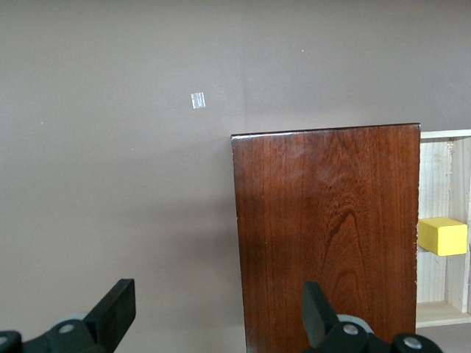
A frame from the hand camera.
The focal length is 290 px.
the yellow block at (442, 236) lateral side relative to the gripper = Right
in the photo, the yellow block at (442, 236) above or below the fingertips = Above
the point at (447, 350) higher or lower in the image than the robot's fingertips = Lower
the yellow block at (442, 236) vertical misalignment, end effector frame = Down: 5.3 centimetres
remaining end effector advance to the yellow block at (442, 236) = 28.1 centimetres
